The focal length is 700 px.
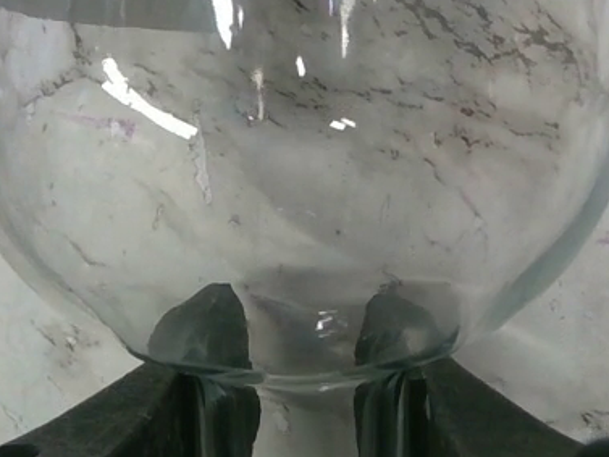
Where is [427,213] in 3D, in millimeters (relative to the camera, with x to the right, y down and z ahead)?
(26, -3, 147)

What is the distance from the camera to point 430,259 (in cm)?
14.8

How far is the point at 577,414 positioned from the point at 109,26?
132 mm

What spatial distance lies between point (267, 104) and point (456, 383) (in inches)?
3.07

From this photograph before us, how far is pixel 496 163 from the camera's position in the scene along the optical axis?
0.142 m

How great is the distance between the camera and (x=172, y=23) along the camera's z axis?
0.505 feet

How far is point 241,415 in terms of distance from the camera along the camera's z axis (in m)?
0.143

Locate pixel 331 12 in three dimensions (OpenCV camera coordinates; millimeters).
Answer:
(6, -45, 145)

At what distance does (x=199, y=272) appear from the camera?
16.2 cm

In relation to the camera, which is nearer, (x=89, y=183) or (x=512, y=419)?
(x=512, y=419)

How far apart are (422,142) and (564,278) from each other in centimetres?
4.0

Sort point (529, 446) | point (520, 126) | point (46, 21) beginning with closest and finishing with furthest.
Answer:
point (529, 446)
point (520, 126)
point (46, 21)

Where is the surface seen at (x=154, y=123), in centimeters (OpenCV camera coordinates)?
(-3.3, -2.4, 15.9)

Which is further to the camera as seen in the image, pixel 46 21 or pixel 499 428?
pixel 46 21

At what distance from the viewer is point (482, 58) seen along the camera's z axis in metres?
0.139

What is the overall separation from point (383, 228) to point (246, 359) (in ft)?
0.131

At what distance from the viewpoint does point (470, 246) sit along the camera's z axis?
14.5cm

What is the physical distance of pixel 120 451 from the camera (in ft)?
0.246

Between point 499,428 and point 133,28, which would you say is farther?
point 133,28

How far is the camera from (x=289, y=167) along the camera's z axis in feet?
0.500

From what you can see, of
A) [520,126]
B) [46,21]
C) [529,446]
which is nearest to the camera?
[529,446]

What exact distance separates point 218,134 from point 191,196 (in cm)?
1.5
